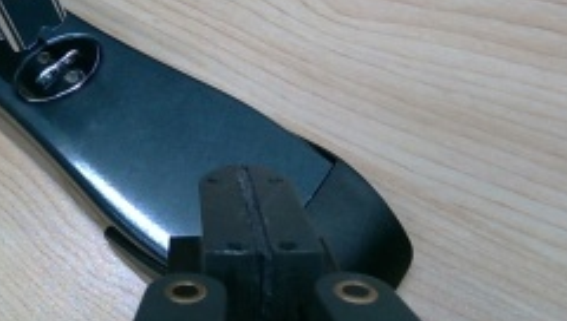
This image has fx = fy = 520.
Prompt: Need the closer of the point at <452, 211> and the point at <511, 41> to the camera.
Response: the point at <452, 211>

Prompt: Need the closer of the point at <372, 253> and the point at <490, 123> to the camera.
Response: the point at <372, 253>

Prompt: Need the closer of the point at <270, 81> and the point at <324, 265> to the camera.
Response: the point at <324, 265>

